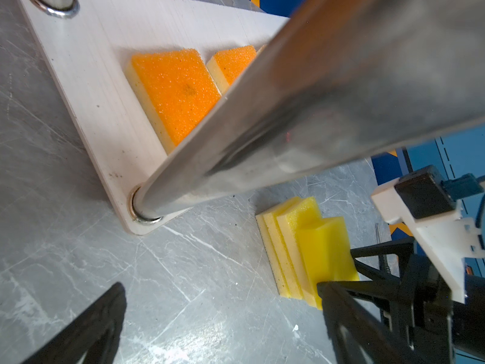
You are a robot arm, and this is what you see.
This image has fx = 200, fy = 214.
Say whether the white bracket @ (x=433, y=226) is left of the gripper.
no
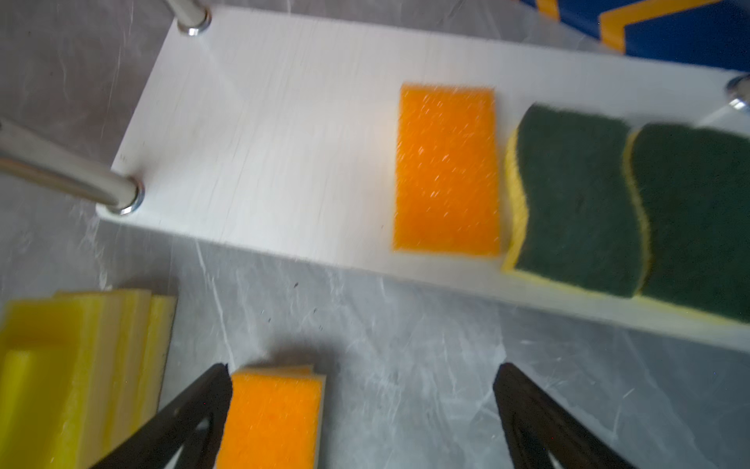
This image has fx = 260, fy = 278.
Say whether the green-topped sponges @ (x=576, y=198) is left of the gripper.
no
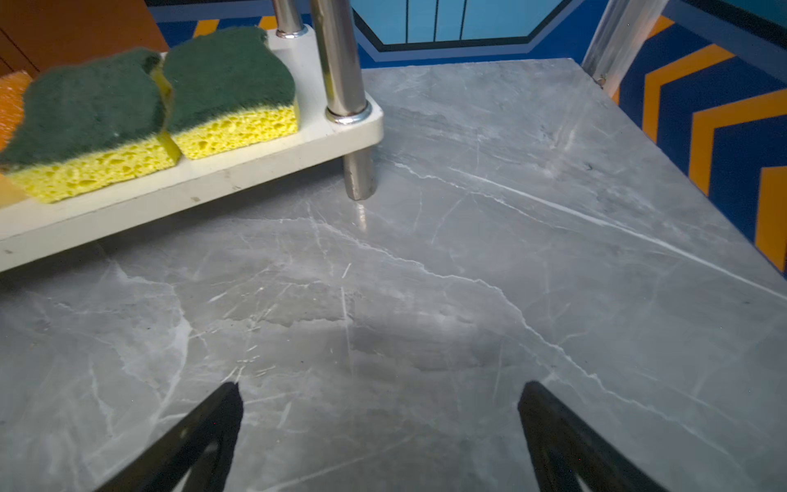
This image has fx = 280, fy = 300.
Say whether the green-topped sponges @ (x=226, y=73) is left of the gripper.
yes
